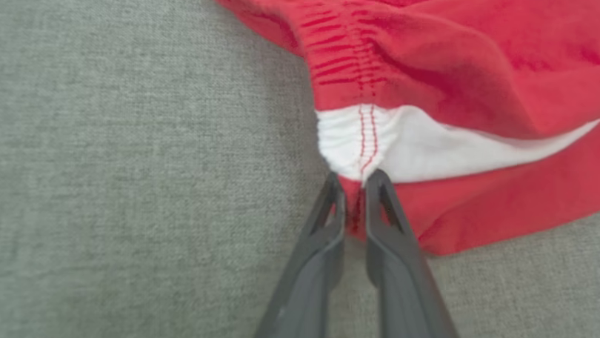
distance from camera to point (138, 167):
10.8 centimeters.
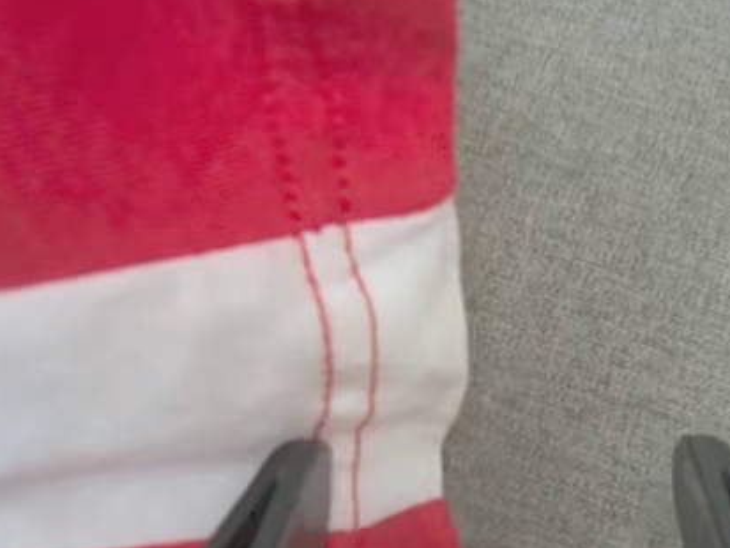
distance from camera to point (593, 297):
13.1 centimeters.
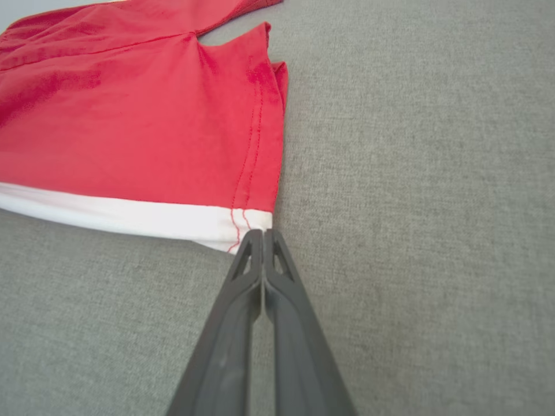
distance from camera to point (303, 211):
12.9 centimeters.
